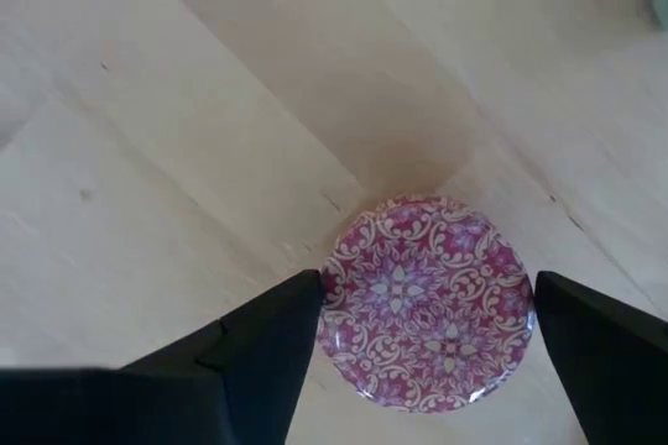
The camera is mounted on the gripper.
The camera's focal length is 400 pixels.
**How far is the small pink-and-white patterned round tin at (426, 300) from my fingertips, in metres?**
around 0.006 m

